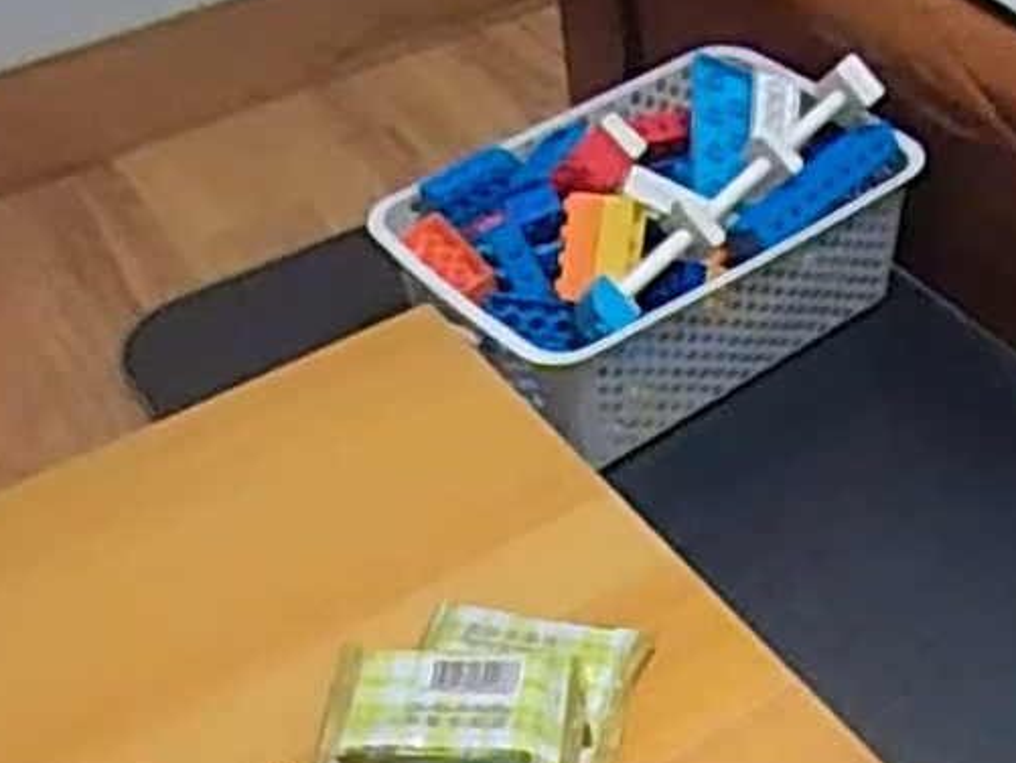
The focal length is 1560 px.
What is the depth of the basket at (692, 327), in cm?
101.1
